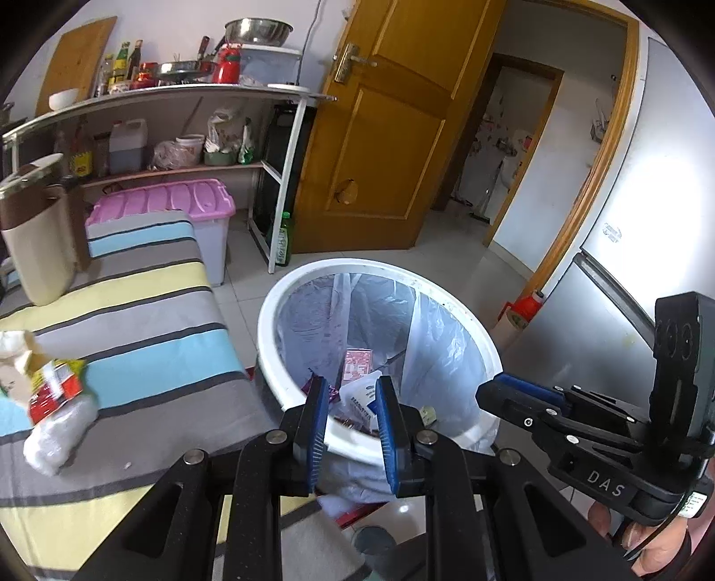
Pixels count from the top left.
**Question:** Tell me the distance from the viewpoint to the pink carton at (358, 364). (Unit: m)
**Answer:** The depth is 0.359 metres.

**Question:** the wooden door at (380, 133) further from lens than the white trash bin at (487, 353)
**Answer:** Yes

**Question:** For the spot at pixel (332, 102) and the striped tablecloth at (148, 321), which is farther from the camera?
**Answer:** The spot at pixel (332, 102).

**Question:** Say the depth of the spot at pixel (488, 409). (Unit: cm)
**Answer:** Estimated at 14.0 centimetres.

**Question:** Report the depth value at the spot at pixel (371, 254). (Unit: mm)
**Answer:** Around 1474 millimetres.

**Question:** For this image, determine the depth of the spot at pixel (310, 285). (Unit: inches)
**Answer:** About 11.7 inches.

